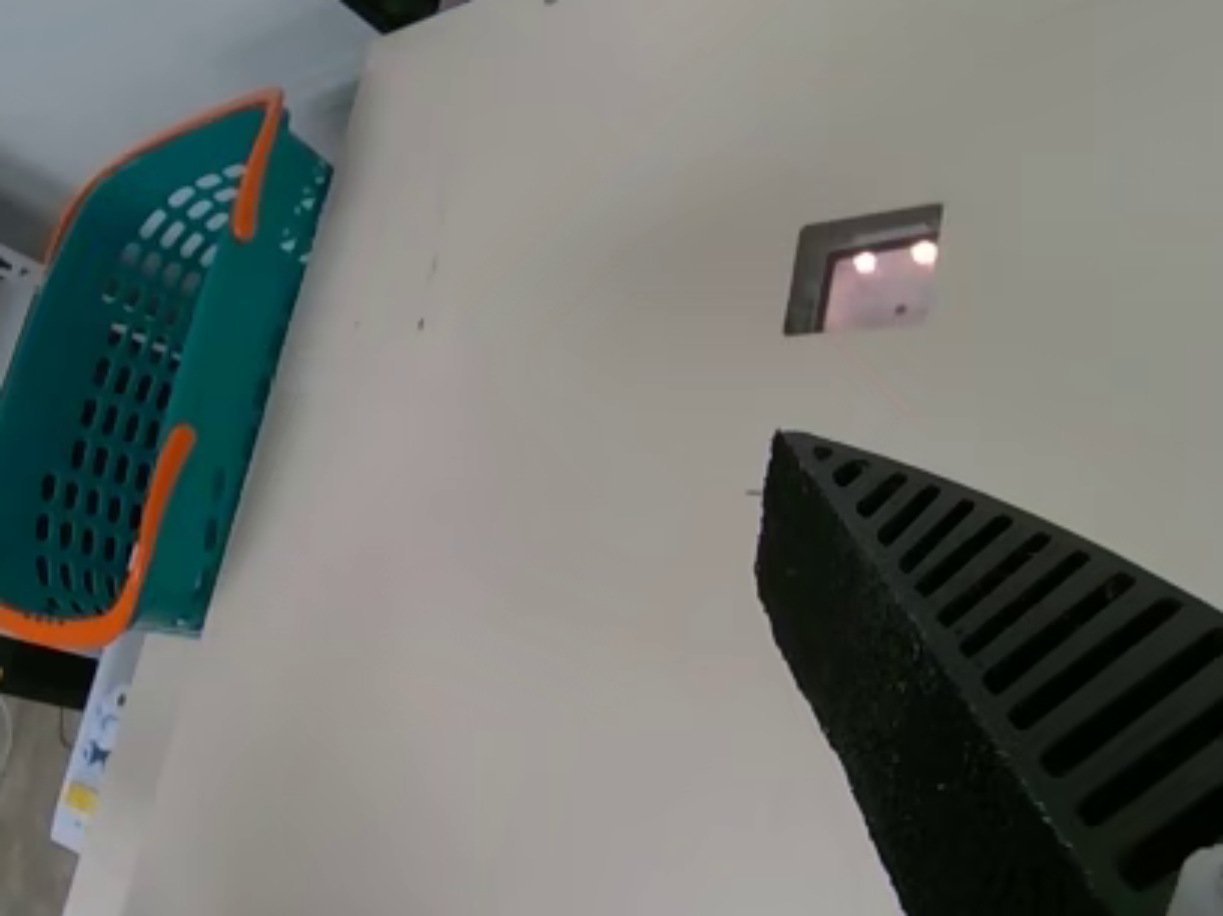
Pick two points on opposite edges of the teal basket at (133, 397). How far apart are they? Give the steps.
Real span: about 39.5 cm
Opposite edges: (61, 647), (214, 113)
Span in pixels = sqrt((214 - 61)^2 + (647 - 113)^2) = 555 px
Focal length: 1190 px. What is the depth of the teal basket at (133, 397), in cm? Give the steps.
Distance = focal length * real span / span in pixels = 1190 * 39.5 / 555 = 84.7 cm
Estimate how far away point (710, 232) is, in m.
0.538
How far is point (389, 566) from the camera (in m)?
0.622
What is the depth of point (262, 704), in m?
0.660
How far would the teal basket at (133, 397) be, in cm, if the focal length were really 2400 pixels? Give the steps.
Distance = focal length * real span / span in pixels = 2400 * 39.5 / 555 = 170.8 cm
